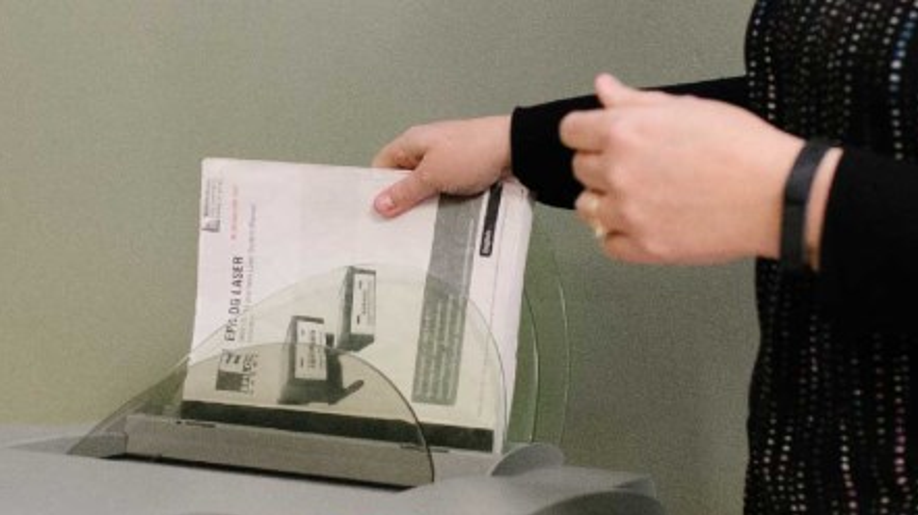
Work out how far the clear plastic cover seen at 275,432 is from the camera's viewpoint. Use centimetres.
200 cm

